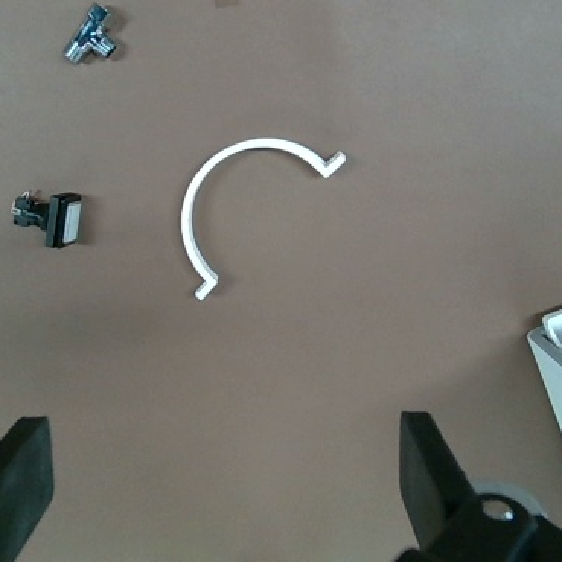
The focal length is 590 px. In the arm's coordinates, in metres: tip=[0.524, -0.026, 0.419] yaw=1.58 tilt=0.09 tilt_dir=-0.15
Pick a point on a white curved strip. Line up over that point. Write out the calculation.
White curved strip: pixel (258, 143)
Going straight down, the gripper lands at: (260, 192)
Offset right in the picture ≈ -0.002 m
Offset up in the picture ≈ 0.048 m
Picture right, in the arm's axes = (cos(yaw), sin(yaw)) = (cos(1.58), sin(1.58)) = (-0.009, 1.000)
Picture up, in the arm's axes = (-sin(yaw), cos(yaw)) = (-1.000, -0.009)
Move = offset right · picture right + offset up · picture up = -0.002 · (-0.009, 1.000) + 0.048 · (-1.000, -0.009) = (-0.048, -0.002) m
Target = tip + move = (0.524, -0.026) + (-0.048, -0.002) = (0.476, -0.028) m
Length of the move = √((-0.048)² + (-0.002)²) = 0.048 m
Lined up already (within 0.02 m)? 0.048 ≥ 0.02, so no
